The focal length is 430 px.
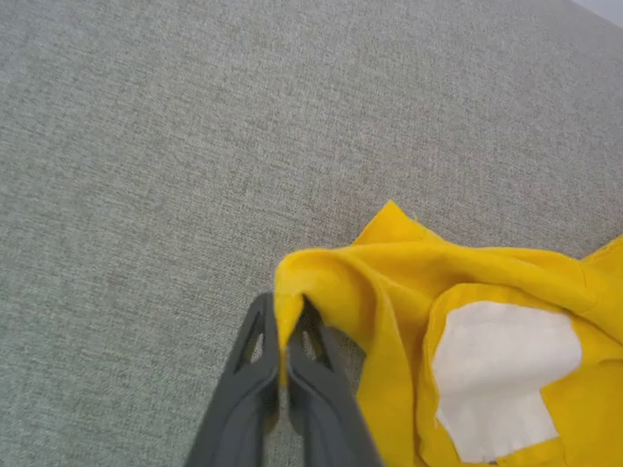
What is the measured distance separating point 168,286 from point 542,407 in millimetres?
145

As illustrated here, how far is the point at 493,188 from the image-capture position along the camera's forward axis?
8.07 inches

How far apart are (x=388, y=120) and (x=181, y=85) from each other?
0.093 meters

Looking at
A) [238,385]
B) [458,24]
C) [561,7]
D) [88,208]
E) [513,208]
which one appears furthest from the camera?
[561,7]

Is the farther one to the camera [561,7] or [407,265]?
[561,7]

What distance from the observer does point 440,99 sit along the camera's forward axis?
0.723ft

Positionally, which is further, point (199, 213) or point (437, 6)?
point (437, 6)

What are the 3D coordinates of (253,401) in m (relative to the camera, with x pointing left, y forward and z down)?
(0.009, 0.069, 0.027)

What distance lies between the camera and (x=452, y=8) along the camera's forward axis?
273mm

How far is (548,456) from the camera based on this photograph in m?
0.156

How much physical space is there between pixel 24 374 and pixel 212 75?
133mm

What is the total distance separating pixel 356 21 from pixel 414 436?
0.200 meters

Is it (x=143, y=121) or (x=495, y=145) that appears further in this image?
(x=495, y=145)

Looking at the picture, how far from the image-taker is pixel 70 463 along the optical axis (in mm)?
126

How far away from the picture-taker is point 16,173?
5.77 inches

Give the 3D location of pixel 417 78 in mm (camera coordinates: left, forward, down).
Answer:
(-53, 222, -79)

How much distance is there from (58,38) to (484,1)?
0.867ft

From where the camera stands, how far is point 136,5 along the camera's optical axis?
0.190 m

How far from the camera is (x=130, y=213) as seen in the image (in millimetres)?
153

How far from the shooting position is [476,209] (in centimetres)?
19.7

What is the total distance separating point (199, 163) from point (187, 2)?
0.088 metres

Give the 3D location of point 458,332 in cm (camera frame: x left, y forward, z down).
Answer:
(-5.0, 15.0, 3.4)

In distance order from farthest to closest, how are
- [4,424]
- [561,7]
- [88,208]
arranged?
[561,7], [88,208], [4,424]
